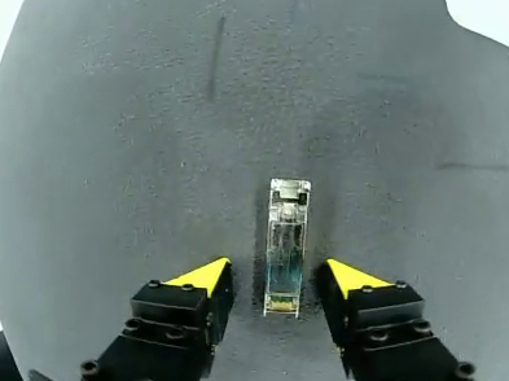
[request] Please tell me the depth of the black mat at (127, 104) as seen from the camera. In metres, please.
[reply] I'd estimate 0.109 metres.
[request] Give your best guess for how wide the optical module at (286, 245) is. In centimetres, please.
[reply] Around 1.5 centimetres across.
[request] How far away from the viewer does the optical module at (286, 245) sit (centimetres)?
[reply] Its depth is about 10.2 centimetres.
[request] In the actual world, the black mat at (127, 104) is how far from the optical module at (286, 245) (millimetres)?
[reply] Looks like 94 millimetres.
